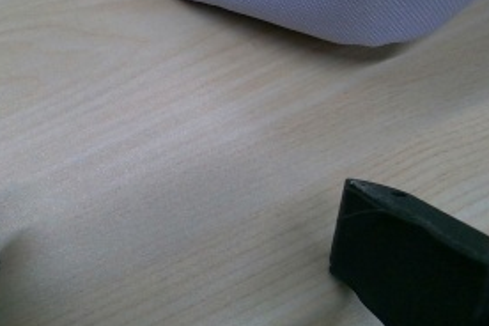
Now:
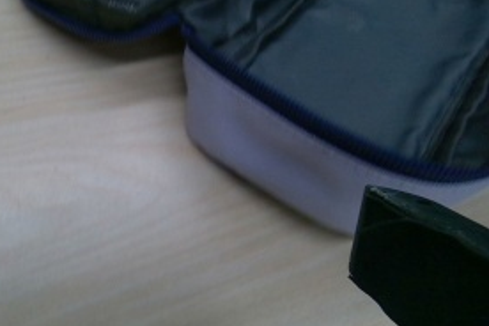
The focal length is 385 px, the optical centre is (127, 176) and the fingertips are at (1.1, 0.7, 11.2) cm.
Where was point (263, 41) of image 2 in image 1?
out of view
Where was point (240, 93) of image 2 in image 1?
out of view
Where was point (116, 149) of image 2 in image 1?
[82, 12]
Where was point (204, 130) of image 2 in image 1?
out of view
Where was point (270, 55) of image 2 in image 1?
out of view
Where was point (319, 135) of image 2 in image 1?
out of view
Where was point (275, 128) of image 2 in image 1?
out of view
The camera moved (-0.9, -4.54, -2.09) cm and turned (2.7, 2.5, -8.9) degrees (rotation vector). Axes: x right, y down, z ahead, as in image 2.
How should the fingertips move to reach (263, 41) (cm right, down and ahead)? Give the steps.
In image 1: out of view, so can't triangulate
Depth by eye ≈ 19.5 cm
Right of the camera = (x - centre x) · depth / focal length = (263 - 127) · 19.5 / 385 = 6.9 cm
Down from the camera = (y - centre y) · depth / focal length = (41 - 176) · 19.5 / 385 = -6.8 cm
From the fingertips = (right, down, depth) - fingertips = (6.9, -6.8, 19.5) - (1.1, 0.7, 11.2) = (5.8, -7.5, 8.3) cm
Would the fingertips close on that exact spot? no
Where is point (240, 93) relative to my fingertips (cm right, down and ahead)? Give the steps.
In image 1: out of view, so can't triangulate
Depth by eye ≈ 13.7 cm
Right of the camera = (x - centre x) · depth / focal length = (240 - 127) · 13.7 / 385 = 4.0 cm
Down from the camera = (y - centre y) · depth / focal length = (93 - 176) · 13.7 / 385 = -3.0 cm
From the fingertips = (right, down, depth) - fingertips = (4.0, -3.0, 13.7) - (1.1, 0.7, 11.2) = (2.9, -3.7, 2.5) cm
Would the fingertips close on that exact spot? no
